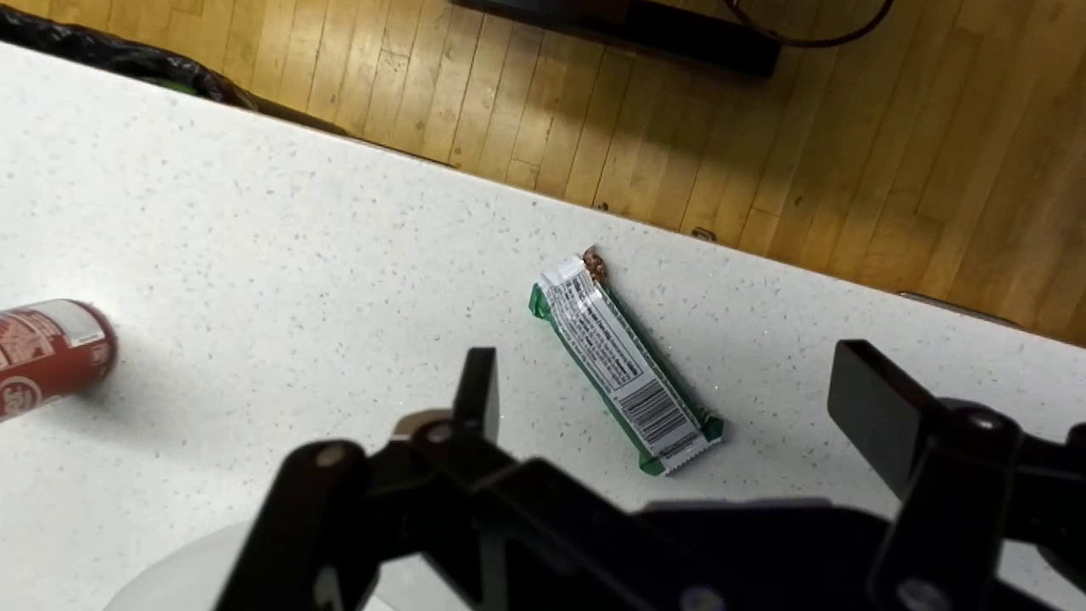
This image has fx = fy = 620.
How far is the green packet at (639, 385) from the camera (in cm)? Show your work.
True span: about 13.2 cm
Edge pixels: (557, 267), (691, 458)
Apparent span = sqrt((691 - 557)^2 + (458 - 267)^2) = 233 px
Distance = focal length * true span / apparent span = 620 * 13.2 / 233 = 35.1 cm
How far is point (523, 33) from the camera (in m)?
1.154
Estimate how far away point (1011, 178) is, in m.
1.139
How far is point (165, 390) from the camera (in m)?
0.381
